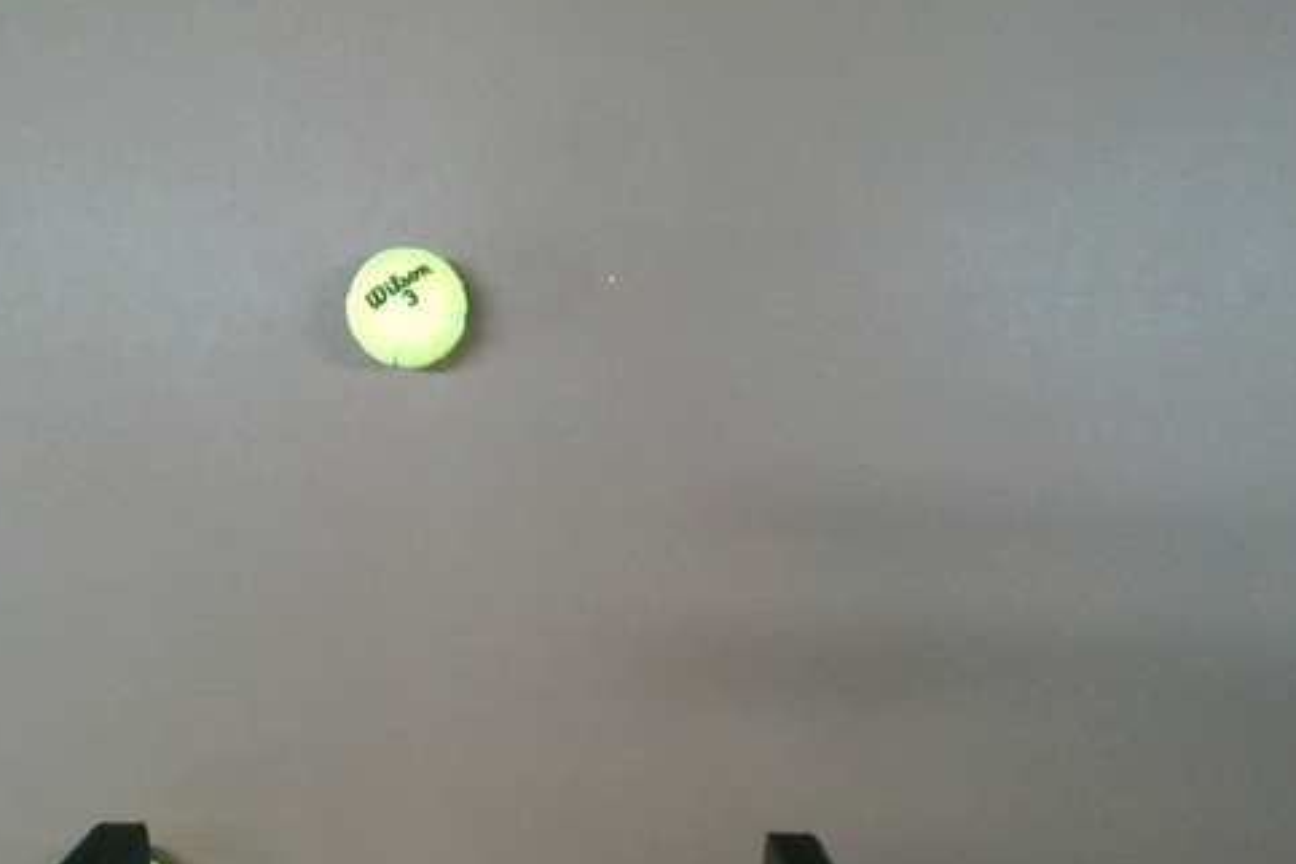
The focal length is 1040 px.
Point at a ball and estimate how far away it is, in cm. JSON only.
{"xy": [403, 296], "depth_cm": 58.2}
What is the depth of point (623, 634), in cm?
66.5
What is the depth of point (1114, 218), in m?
0.63
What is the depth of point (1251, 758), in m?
0.67
